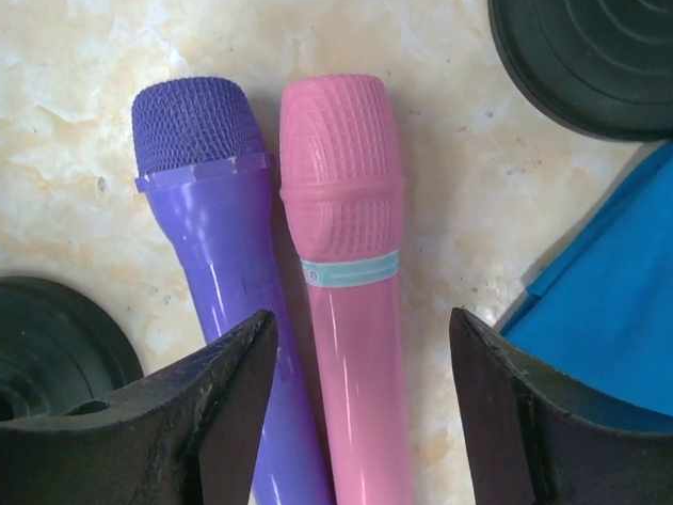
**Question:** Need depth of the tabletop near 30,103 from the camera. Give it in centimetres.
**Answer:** about 21 centimetres

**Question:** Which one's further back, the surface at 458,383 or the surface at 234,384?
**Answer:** the surface at 458,383

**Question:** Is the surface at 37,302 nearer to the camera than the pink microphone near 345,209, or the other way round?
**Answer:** the pink microphone near 345,209

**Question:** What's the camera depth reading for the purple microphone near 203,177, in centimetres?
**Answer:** about 15 centimetres

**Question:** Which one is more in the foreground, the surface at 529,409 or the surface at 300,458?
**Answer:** the surface at 529,409

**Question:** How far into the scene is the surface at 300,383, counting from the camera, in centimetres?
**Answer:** about 19 centimetres

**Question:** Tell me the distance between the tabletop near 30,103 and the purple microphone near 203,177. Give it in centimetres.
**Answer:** about 11 centimetres

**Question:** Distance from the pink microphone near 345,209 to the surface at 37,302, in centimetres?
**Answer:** about 15 centimetres

